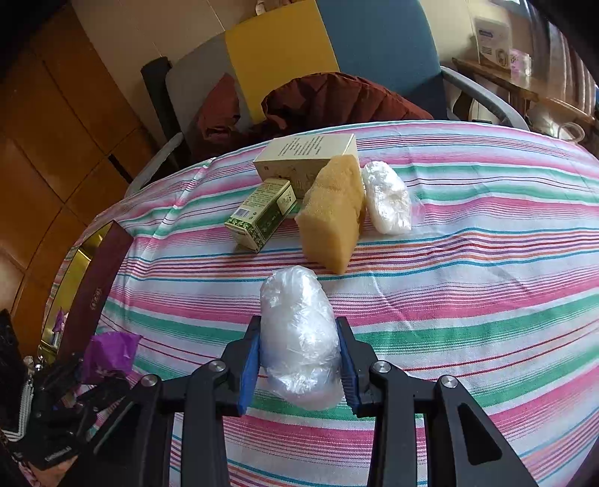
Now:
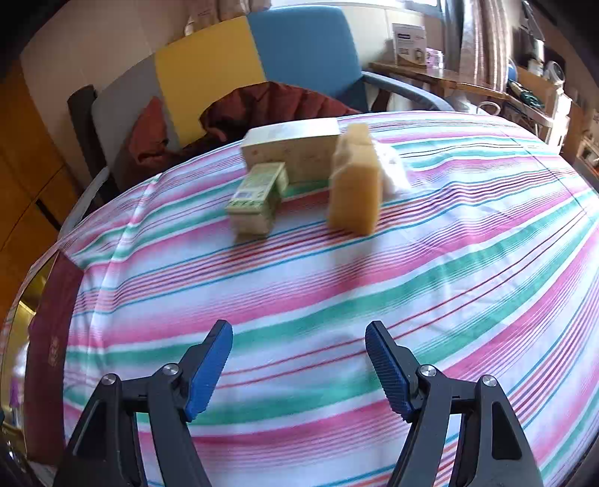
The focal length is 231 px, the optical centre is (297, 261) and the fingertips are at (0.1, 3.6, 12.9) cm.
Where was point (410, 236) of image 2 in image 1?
[380, 287]
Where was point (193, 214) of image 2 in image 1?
[219, 212]
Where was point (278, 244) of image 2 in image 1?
[262, 262]
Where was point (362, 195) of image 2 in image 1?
[326, 238]
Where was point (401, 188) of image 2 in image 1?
[399, 228]
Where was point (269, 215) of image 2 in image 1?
[260, 234]
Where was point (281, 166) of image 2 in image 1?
[285, 185]
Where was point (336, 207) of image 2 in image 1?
[304, 244]
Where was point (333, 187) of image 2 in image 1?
[300, 225]
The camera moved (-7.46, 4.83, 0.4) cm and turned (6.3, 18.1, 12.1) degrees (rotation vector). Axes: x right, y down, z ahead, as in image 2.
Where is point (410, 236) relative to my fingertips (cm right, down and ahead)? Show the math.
Same point in image 1: (380, 287)
Lens distortion: too large to triangulate
Depth by eye ≈ 16.2 cm
Right of the camera ≈ 8.7 cm
Down from the camera ≈ -2.0 cm
Offset = (right, down, depth) - fingertips = (8.7, -2.0, 16.2) - (0.1, 3.6, 12.9) = (8.6, -5.6, 3.3) cm
Between the fingers? no
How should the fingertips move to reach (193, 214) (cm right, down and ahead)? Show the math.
Same point in image 1: (219, 212)
Lens distortion: small
Without the rotation = (219, 212) rotated by (-6.3, -18.1, -12.1) degrees = (119, 260)
Disparity in x = 119 - 193 = -74 px
Pixels from centre = 119 - 297 = -178 px
Depth = (focal length × move right - pixels from centre × move ahead) / disparity = (231 × (-7.46) - (-178) × 0.4) / (-74) = (-1723.26 - (-71.2)) / (-74) = -1652.06 / (-74) = 22.3 cm
Right of the camera ≈ -11.0 cm
Down from the camera ≈ -5.0 cm
Offset = (right, down, depth) - fingertips = (-11.0, -5.0, 22.3) - (0.1, 3.6, 12.9) = (-11.1, -8.6, 9.4) cm
Between the fingers? no
